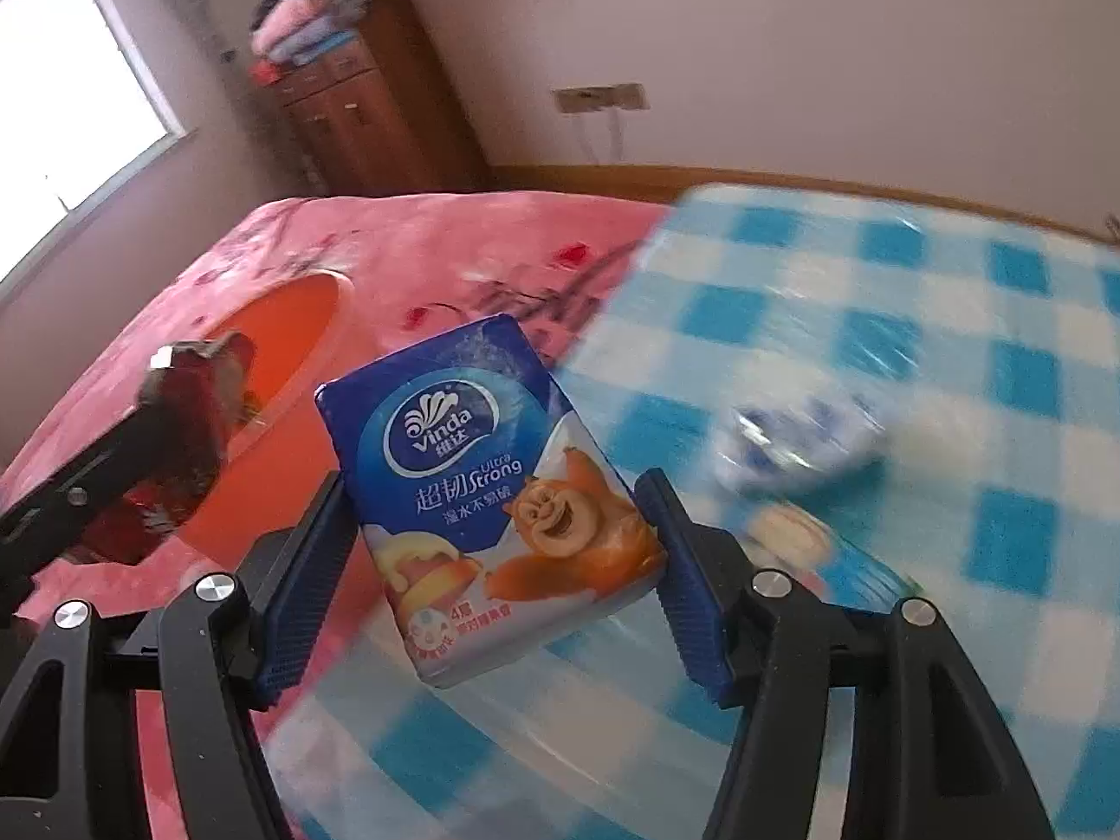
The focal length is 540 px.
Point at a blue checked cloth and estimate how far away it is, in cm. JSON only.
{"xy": [930, 362], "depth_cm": 25.1}
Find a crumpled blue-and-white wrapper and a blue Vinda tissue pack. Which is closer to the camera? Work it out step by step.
Crumpled blue-and-white wrapper: at (801, 442), depth ≈ 24.0 cm
Blue Vinda tissue pack: at (487, 500), depth ≈ 10.0 cm
Compare the depths: 10.0 < 24.0
Answer: blue Vinda tissue pack
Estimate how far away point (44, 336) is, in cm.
188.9
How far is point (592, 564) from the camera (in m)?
0.090
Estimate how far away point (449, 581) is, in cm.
9.1
